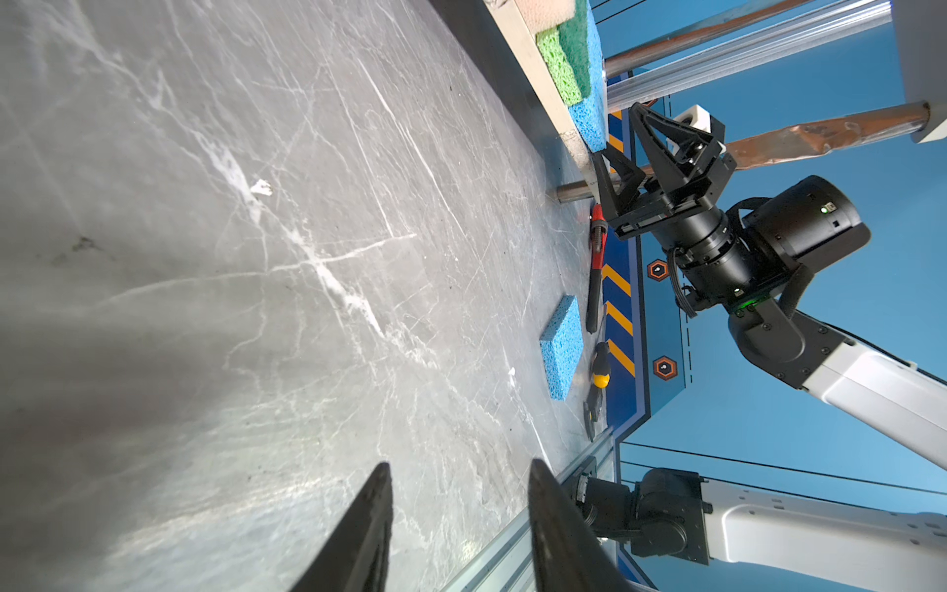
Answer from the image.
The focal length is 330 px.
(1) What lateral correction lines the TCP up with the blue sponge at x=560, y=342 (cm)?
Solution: Right: 11.1 cm.
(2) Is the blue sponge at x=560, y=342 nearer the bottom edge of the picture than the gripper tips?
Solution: No.
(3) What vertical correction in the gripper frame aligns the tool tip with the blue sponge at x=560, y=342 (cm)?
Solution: Down: 13.0 cm.
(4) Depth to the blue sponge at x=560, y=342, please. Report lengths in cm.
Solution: 37.7 cm.
